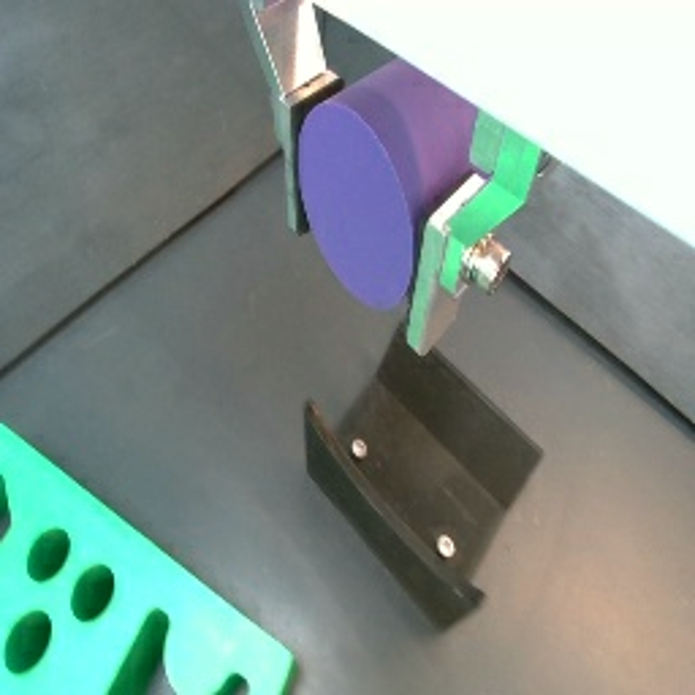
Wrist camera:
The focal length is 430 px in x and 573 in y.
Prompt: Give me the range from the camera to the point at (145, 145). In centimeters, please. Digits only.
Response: 36.5

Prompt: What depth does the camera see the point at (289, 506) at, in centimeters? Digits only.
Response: 29.5

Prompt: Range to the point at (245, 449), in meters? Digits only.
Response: 0.311

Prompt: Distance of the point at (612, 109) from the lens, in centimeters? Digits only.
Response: 6.2

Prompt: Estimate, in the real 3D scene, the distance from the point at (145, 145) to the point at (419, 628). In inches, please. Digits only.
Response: 14.1

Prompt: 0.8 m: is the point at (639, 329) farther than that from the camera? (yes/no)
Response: no

